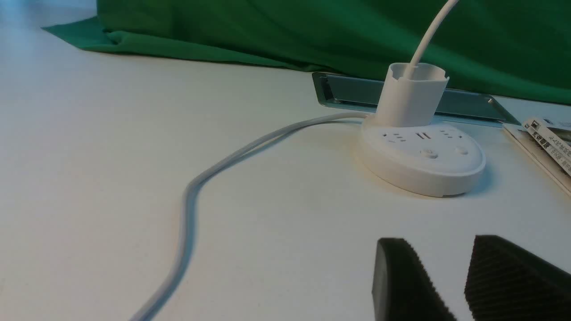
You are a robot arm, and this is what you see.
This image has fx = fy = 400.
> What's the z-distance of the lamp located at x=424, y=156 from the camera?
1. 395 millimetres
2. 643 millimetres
1
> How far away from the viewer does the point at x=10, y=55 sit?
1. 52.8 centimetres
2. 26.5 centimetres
1
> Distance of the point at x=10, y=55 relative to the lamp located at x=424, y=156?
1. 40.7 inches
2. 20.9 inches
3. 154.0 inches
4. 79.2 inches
2
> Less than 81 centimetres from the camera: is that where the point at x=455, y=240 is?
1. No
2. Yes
2
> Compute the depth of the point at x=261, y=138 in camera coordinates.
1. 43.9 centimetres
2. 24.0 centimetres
1
